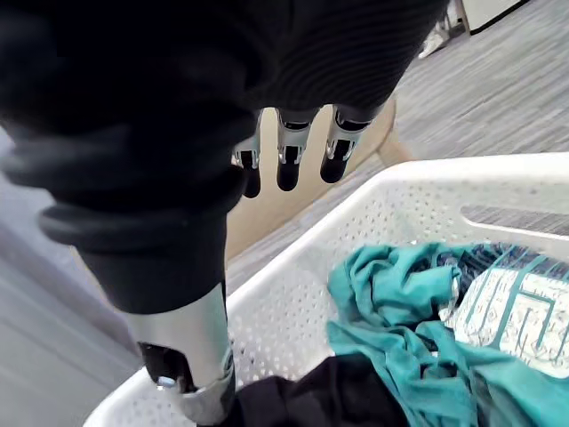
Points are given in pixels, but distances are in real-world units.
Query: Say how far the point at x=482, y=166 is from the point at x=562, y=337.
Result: Approx. 4.6 inches
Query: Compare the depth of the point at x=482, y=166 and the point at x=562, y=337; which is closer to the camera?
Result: The point at x=562, y=337
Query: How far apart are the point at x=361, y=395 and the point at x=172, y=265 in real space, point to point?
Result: Approx. 8.2 inches
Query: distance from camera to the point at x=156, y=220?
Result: Approx. 2.0 inches
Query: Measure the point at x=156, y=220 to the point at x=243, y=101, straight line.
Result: Approx. 1.2 inches
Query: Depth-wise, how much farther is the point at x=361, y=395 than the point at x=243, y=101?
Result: Approx. 5.8 inches
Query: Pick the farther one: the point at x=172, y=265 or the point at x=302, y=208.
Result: The point at x=302, y=208
